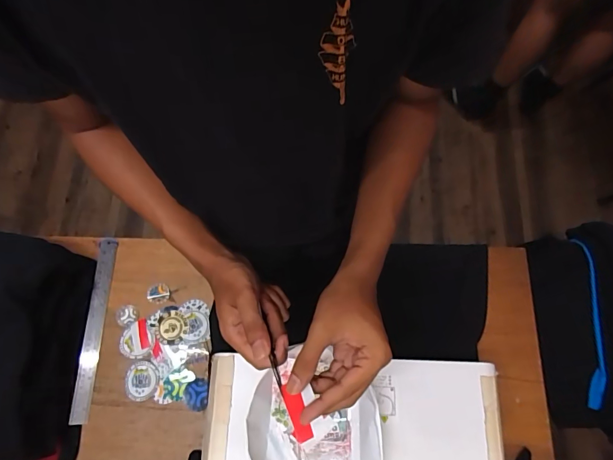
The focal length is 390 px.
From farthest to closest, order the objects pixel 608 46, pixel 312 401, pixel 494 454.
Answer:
pixel 608 46
pixel 494 454
pixel 312 401

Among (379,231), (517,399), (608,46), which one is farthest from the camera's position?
(608,46)

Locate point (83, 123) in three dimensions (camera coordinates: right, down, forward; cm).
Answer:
(-24.0, -11.5, 41.6)

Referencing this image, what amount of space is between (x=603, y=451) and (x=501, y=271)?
1.19 meters

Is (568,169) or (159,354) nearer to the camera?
(159,354)

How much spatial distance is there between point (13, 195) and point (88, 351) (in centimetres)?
132.9

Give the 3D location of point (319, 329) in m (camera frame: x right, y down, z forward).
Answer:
(0.012, 0.094, 0.365)

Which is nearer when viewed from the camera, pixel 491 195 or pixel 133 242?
pixel 133 242

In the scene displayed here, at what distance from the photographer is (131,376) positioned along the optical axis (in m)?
0.68

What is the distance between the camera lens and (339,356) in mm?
395

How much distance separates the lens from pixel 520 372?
699 millimetres

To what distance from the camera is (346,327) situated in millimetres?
363

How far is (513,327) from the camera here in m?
0.72

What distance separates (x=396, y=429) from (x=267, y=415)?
0.17 metres

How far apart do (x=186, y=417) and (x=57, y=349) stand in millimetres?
241

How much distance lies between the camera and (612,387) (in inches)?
32.56

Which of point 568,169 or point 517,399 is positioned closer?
point 517,399

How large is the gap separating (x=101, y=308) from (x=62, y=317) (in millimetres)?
84

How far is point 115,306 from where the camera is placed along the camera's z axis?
0.73m

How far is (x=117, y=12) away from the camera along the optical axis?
0.41 m

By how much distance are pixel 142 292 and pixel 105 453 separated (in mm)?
274

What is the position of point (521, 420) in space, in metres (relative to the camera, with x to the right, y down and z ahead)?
(0.376, 0.333, 0.674)

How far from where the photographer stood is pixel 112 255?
0.75 metres
